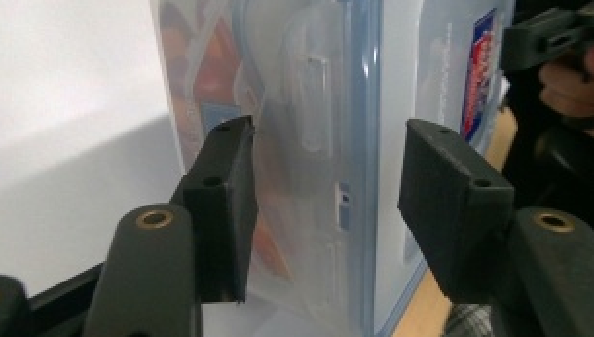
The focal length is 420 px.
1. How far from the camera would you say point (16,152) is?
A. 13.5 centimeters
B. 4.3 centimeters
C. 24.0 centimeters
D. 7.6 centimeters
A
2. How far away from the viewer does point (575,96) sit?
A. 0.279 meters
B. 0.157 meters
A
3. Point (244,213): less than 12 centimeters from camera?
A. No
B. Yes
B
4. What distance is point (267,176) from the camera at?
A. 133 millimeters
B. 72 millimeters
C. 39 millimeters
A
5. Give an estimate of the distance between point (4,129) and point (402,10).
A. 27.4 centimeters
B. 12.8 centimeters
B
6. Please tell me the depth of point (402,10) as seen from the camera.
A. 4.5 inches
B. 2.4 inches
A
